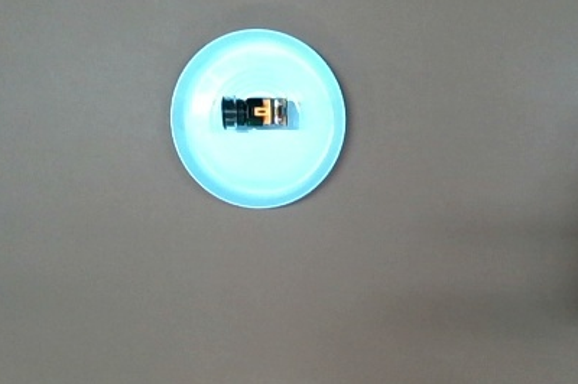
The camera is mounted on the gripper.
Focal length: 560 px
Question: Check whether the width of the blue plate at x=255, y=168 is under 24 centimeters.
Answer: Yes

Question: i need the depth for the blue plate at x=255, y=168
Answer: 60.7 centimeters

